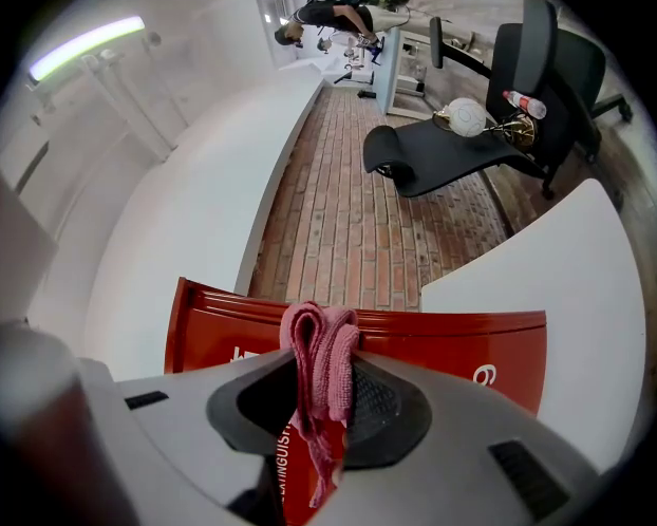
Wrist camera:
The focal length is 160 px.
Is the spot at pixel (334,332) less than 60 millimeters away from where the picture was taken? No
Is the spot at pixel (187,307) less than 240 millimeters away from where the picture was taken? Yes
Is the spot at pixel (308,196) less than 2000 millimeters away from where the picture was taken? Yes
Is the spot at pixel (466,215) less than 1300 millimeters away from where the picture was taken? Yes
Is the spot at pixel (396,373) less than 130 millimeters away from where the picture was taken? Yes
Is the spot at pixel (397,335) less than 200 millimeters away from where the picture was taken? Yes
